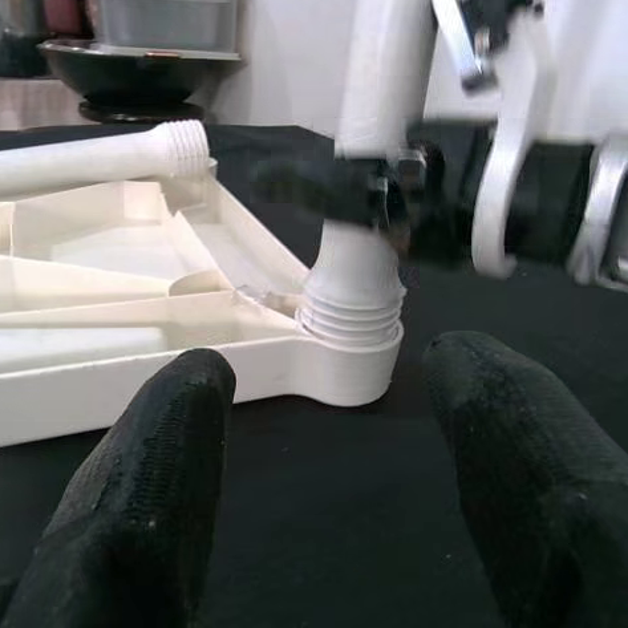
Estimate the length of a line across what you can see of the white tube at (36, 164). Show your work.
True span ≈ 3.3 cm
Endpoints: (34, 148), (39, 189)
Span in the image = sqrt((39 - 34)^2 + (189 - 148)^2) = 41 px
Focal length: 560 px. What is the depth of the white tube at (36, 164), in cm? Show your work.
Distance from the camera = focal length * true span / span in the image = 560 * 3.3 / 41 = 45.1 cm
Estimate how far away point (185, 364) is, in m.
0.09
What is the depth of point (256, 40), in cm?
103.3
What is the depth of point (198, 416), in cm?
7.8
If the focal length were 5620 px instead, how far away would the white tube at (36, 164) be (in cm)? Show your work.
Distance from the camera = focal length * true span / span in the image = 5620 * 3.3 / 41 = 452.3 cm
